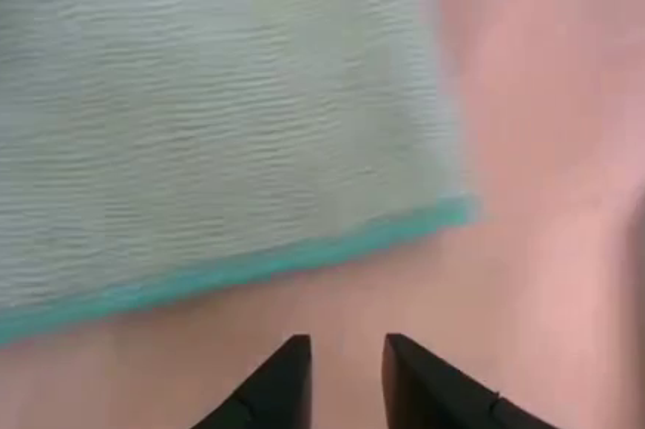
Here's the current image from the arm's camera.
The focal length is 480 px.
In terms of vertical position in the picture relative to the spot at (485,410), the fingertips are further up.
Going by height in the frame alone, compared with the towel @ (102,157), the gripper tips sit lower.
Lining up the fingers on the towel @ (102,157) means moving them 6 cm to the left and 4 cm up.
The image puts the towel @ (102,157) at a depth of 11 cm.
